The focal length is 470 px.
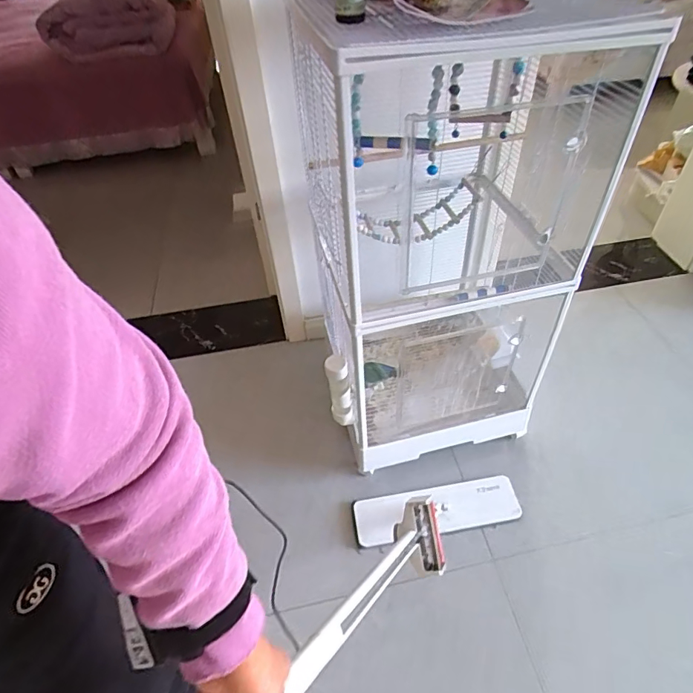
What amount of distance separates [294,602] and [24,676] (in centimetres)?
71.1

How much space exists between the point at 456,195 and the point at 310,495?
2.714 ft

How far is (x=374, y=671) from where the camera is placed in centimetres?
93.8

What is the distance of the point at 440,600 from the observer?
1.005m

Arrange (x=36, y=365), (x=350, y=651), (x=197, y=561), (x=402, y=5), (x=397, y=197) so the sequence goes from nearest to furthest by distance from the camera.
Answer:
(x=36, y=365) < (x=197, y=561) < (x=402, y=5) < (x=350, y=651) < (x=397, y=197)

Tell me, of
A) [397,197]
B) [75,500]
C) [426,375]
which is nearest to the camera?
[75,500]

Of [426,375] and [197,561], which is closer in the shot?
[197,561]

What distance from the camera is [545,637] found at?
95.3 centimetres

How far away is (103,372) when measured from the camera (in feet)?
0.804

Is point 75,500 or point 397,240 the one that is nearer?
point 75,500

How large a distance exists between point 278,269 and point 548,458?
924 mm

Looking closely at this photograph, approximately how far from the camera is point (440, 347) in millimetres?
1403

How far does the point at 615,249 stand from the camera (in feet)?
6.367

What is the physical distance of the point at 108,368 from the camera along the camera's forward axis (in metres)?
0.249

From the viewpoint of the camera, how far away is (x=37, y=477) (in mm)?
230

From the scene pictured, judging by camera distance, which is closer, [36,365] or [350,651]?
[36,365]

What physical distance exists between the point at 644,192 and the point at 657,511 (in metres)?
1.438

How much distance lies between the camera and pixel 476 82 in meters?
0.694

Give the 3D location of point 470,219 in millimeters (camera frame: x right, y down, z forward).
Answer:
(292, -299, 1072)

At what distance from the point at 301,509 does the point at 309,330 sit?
559 mm

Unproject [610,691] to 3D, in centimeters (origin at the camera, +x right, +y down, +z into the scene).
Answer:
(50.7, 65.9, 89.5)

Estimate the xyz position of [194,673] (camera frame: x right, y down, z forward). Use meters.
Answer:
(-0.112, 0.241, 0.362)

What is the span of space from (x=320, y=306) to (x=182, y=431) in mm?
1127
